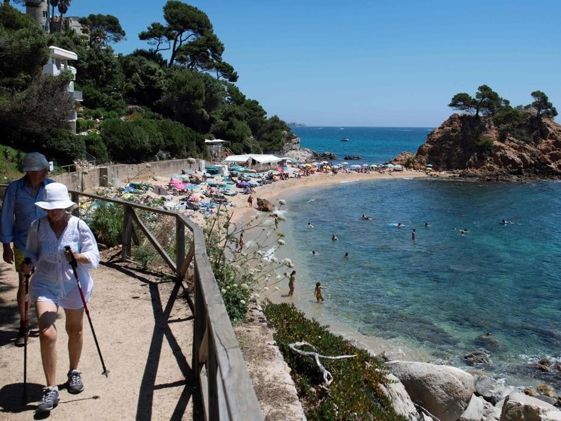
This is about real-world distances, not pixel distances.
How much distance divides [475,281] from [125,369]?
18.9 m

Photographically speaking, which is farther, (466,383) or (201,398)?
(466,383)

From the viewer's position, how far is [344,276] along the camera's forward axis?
2068 centimetres

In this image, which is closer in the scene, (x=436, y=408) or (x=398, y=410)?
(x=398, y=410)

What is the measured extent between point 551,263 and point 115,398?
24936 mm

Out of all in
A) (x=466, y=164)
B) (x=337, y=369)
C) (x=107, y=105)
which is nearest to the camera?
(x=337, y=369)

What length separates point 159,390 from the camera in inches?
161

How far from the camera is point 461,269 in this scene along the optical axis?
22670mm

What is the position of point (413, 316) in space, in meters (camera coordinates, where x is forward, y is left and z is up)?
(16.54, -4.30, -3.45)

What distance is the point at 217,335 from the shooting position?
101 inches

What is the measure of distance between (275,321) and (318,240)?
67.9 ft

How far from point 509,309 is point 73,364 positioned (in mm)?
16867

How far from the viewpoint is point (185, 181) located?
36946 millimetres

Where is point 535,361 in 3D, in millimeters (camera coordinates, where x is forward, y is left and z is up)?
(13588, -6807, -4030)

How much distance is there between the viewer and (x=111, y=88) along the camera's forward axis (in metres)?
54.8

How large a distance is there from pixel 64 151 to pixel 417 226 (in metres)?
22.6

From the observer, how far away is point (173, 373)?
4.38 metres

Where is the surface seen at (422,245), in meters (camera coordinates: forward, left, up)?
(27.44, -7.65, -1.86)

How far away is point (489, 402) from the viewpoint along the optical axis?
11.0 metres

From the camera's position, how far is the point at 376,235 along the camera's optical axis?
29305 mm

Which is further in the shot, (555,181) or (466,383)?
(555,181)

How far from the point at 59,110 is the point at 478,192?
38.0 metres

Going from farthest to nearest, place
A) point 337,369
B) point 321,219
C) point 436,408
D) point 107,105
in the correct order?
1. point 107,105
2. point 321,219
3. point 436,408
4. point 337,369
